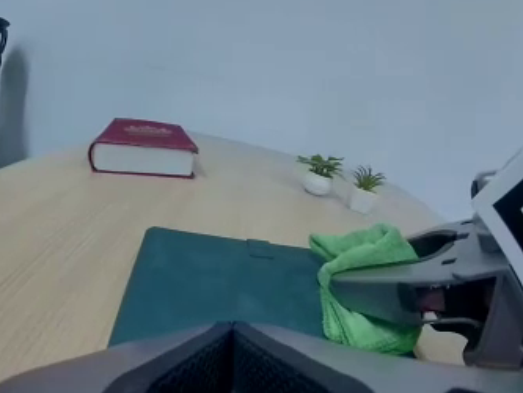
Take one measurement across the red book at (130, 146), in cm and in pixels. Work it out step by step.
Physical span ≈ 17.0 cm
Opposite edges: (92, 144), (198, 151)
Span in the image = √((198 − 92)² + (151 − 144)²) = 106 px
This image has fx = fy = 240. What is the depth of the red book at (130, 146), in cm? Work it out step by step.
Distance from the camera = focal length × physical span ÷ span in the image = 240 × 17.0 ÷ 106 = 38.5 cm
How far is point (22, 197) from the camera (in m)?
0.24
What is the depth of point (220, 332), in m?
0.09
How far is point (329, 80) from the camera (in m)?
0.79
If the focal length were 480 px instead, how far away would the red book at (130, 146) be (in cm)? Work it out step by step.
Distance from the camera = focal length × physical span ÷ span in the image = 480 × 17.0 ÷ 106 = 77.0 cm
